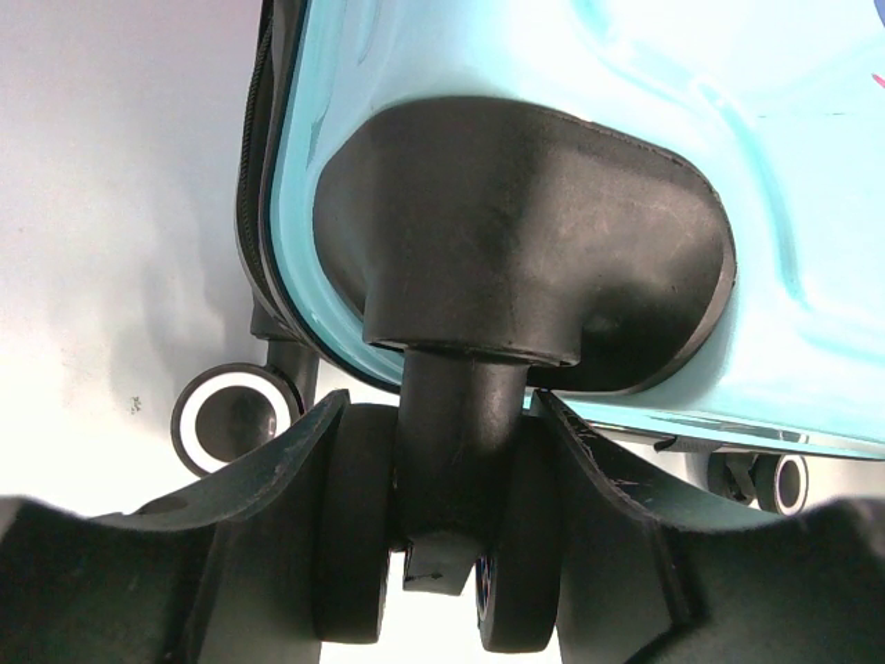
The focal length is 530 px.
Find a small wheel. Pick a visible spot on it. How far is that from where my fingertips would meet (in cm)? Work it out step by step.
Where the fingertips would meet: at (453, 402), depth: about 14.9 cm
Small wheel: at (235, 407), depth: about 23.9 cm
Ahead = object depth - fingertip depth = 23.9 - 14.9 = 9.0 cm
Right of the fingertips: about -10.2 cm
Down from the fingertips: about 1.3 cm
Straight-line distance = sqrt(ahead^2 + right^2 + down^2) = sqrt(9.0^2 + (-10.2)^2 + 1.3^2) = 13.7 cm
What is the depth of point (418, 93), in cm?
9.0
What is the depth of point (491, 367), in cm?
10.0
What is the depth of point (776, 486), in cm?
37.2
